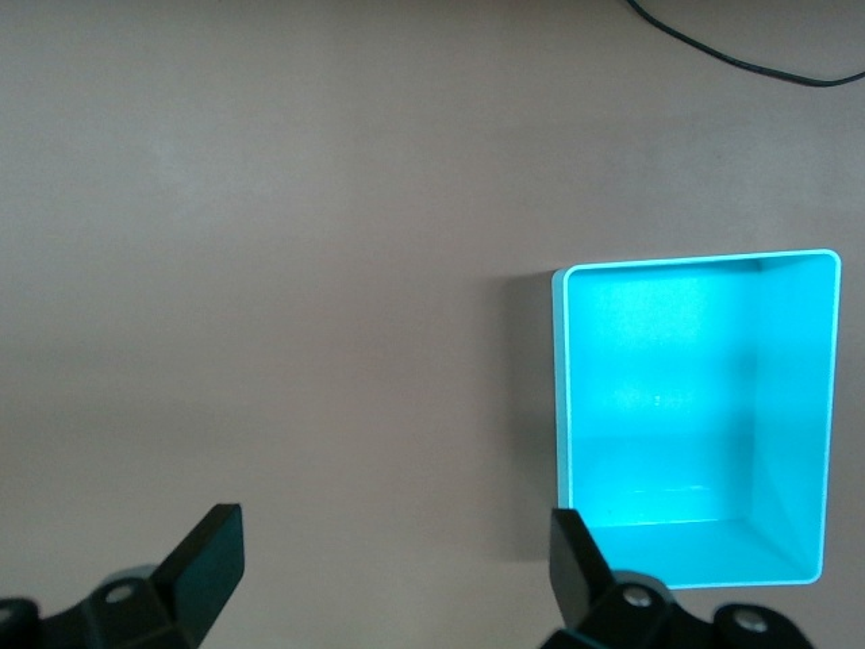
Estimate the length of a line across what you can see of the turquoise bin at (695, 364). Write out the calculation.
Physical size ≈ 32.2 cm
Edges: (695, 259), (704, 586)
Apparent size = √((704 - 695)² + (586 - 259)²) = 327 px
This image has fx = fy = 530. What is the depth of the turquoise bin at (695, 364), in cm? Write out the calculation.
Distance = focal length · physical size / apparent size = 530 · 32.2 / 327 = 52.2 cm
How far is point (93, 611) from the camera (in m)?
0.100
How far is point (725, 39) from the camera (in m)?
0.512
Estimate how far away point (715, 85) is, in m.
0.519
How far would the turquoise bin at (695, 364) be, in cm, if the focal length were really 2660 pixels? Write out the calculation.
Distance = focal length · physical size / apparent size = 2660 · 32.2 / 327 = 261.9 cm
